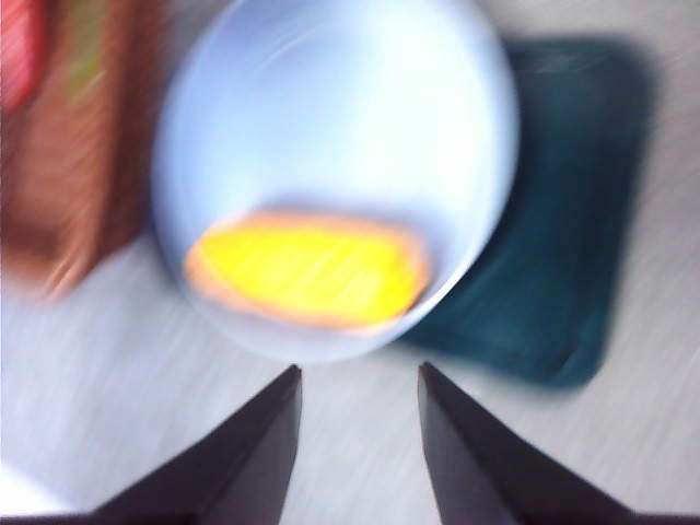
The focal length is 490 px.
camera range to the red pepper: 0.360m
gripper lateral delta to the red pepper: left 0.246m
